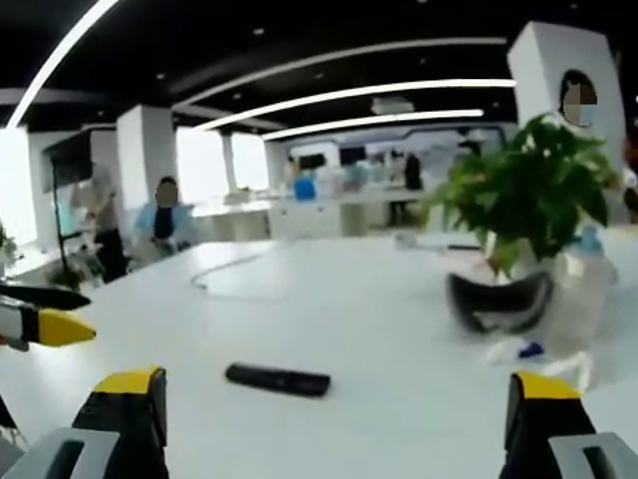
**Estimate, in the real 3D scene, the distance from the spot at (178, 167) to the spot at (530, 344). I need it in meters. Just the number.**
4.11

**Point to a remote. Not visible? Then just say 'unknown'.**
(278, 379)

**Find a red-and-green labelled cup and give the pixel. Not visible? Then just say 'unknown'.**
unknown

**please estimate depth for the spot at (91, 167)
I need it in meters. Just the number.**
1.47

